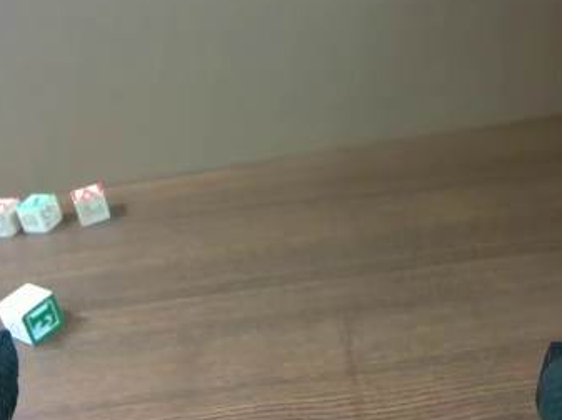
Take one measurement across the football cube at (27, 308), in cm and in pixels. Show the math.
True size: about 4.2 cm
Edges: (15, 290), (46, 336)
Apparent size = sqrt((46 - 15)^2 + (336 - 290)^2) = 55 px
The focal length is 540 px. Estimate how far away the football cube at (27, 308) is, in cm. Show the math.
Depth = focal length * true size / apparent size = 540 * 4.2 / 55 = 41.2 cm
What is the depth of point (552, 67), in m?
0.64
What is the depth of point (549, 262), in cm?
40.9
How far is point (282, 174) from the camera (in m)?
0.60
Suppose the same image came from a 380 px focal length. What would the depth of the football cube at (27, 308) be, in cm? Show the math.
Depth = focal length * true size / apparent size = 380 * 4.2 / 55 = 29.0 cm
